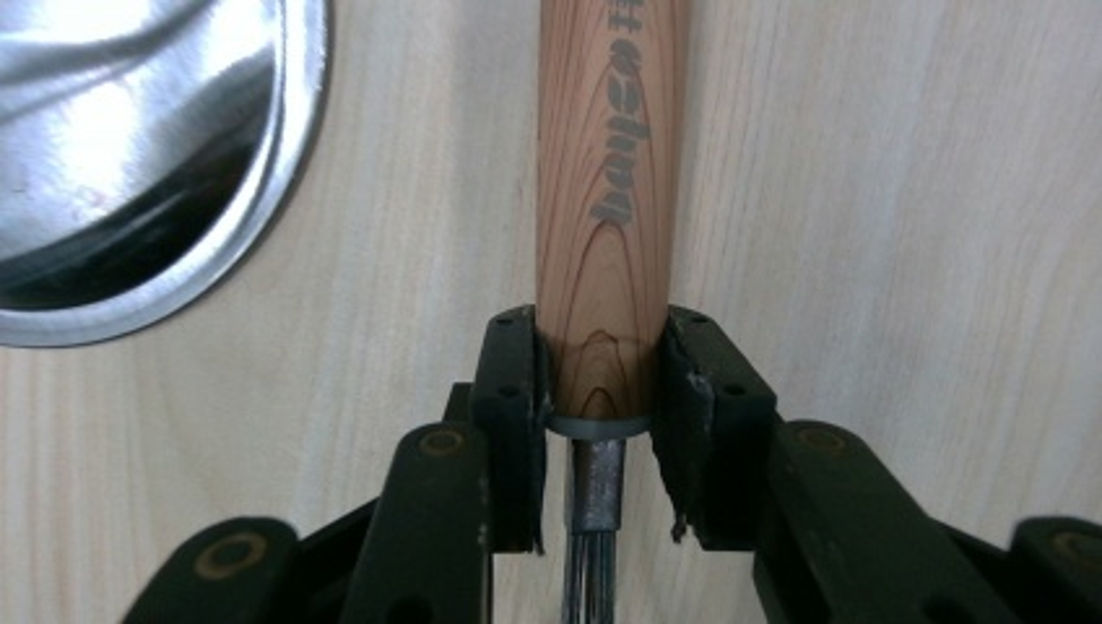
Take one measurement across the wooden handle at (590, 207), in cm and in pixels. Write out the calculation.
Actual size ≈ 1.9 cm
Endpoints: (538, 206), (670, 210)
Apparent size = √((670 - 538)² + (210 - 206)²) = 132 px
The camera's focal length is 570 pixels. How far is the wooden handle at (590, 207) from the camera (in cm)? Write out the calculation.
Distance from the camera = focal length · actual size / apparent size = 570 · 1.9 / 132 = 8.2 cm
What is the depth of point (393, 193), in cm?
12.7
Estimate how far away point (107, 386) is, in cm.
13.7
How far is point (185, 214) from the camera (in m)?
0.127
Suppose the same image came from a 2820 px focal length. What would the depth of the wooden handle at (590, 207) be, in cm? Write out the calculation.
Distance from the camera = focal length · actual size / apparent size = 2820 · 1.9 / 132 = 40.6 cm
